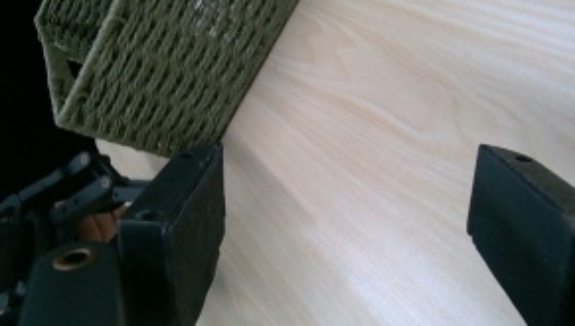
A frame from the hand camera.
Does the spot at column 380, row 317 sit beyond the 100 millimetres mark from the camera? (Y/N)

Y.

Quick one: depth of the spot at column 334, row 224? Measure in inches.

Approx. 10.3 inches.

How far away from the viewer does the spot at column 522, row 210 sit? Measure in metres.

Approx. 0.079 metres.

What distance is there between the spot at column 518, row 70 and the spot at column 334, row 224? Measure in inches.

Approx. 5.2 inches.

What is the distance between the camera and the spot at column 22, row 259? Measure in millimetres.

Approx. 284 millimetres.

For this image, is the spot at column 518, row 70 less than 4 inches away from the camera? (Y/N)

N.

